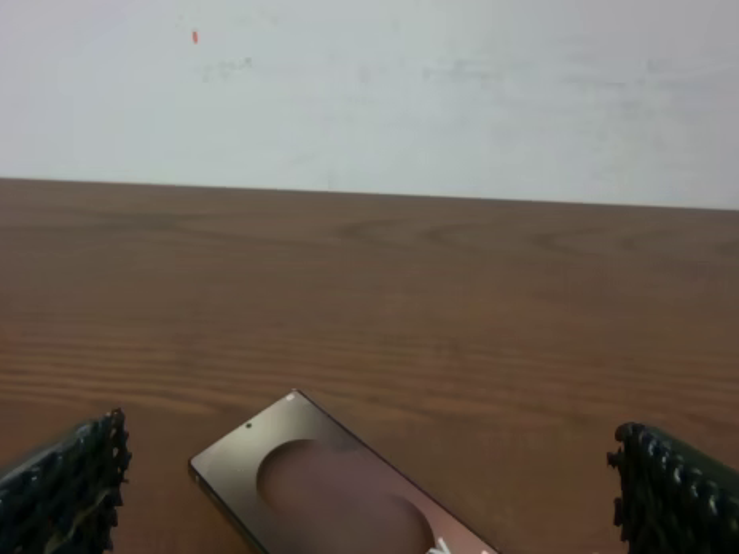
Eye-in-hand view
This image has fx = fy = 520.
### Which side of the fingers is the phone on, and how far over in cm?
3.7 cm to the left

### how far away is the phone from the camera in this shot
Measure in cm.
About 26.5 cm

